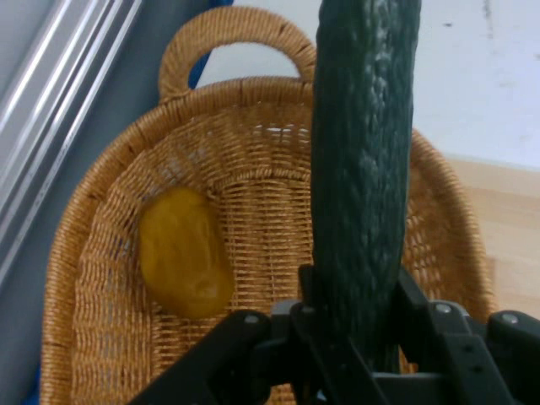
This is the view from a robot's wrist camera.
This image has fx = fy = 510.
**A box must be placed so both the cucumber and the yellow fruit near (186, 270) are to its left in the image. Which one should it sit just beside, the cucumber or the yellow fruit near (186, 270)?
A. the yellow fruit
B. the cucumber**
B

**To tow the cucumber over to the yellow fruit near (186, 270), which way should the robot drag it, left or right?
A. left
B. right**
A

